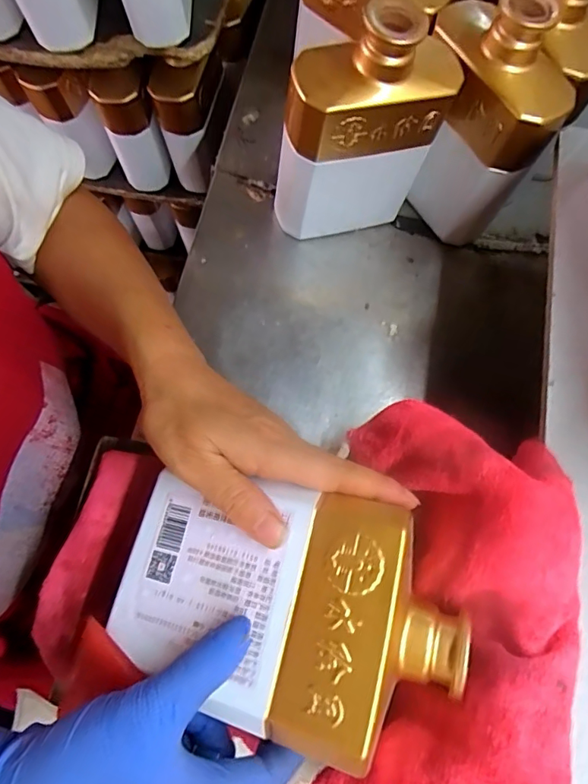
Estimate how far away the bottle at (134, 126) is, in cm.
55.2
